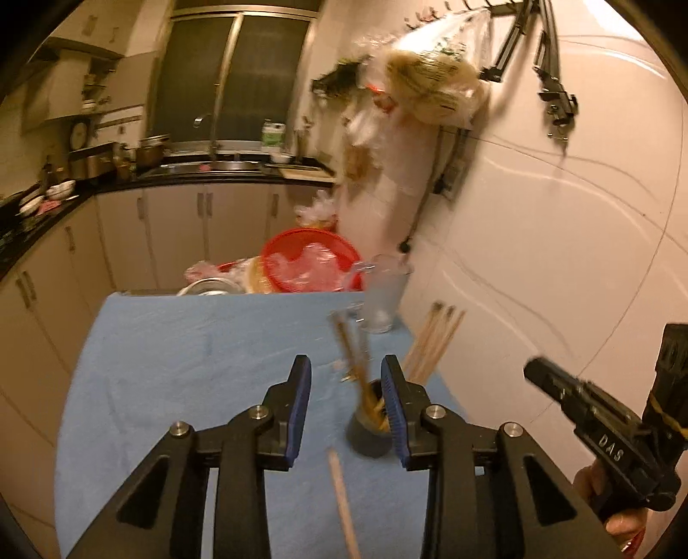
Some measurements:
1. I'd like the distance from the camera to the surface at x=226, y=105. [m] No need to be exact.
The surface at x=226, y=105 sits about 1.38 metres away.
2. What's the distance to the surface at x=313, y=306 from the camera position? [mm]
The camera is 581 millimetres from the surface at x=313, y=306.
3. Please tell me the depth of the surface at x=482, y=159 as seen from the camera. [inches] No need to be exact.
About 18 inches from the camera.
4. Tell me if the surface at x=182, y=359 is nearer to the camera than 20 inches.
yes
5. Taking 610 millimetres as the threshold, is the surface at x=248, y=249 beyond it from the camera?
yes
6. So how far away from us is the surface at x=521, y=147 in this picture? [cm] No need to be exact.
About 36 centimetres.
